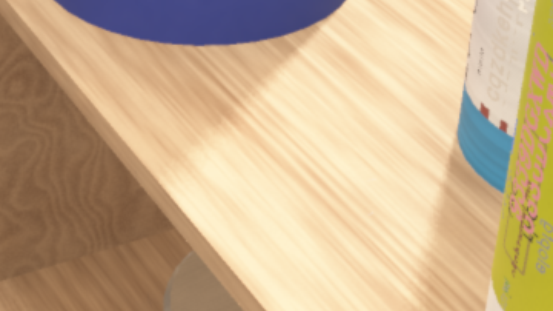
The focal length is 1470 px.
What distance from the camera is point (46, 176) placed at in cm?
62.8

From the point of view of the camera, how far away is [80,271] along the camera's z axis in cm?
65.4

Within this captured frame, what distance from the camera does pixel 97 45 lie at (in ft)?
1.210

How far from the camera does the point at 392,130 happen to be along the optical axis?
344 millimetres

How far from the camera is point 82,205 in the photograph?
0.647m
